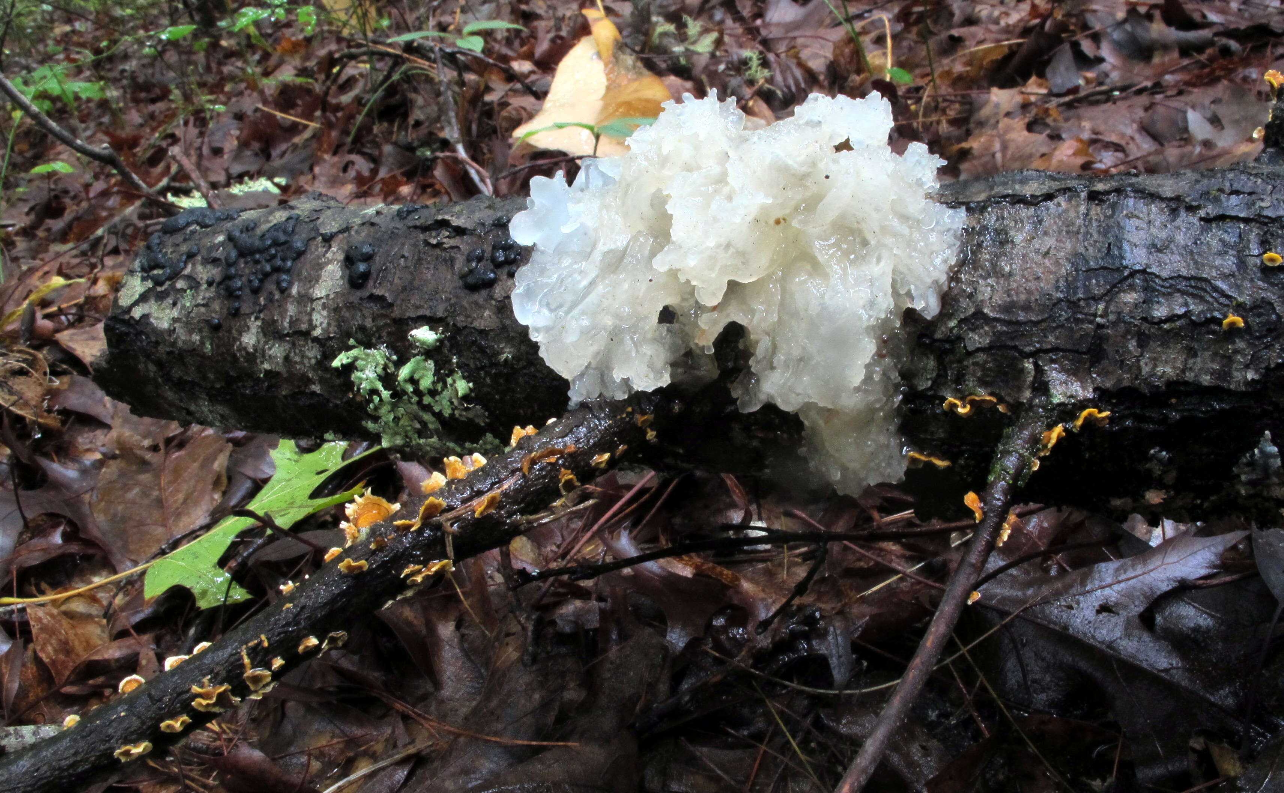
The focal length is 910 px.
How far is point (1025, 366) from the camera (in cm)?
19.1
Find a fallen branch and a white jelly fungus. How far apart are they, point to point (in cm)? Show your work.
Fallen branch: pixel (958, 585), depth ≈ 15.8 cm
White jelly fungus: pixel (745, 268), depth ≈ 18.7 cm
Offset in the image plane ≈ 6.8 cm
Depth offset = 18.7 - 15.8 = 2.9 cm
Straight-line distance = √(offset in the image plane² + depth offset²) = √(6.8² + 2.9²) = 7.4 cm
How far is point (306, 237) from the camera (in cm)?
27.1
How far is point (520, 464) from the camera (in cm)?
19.2
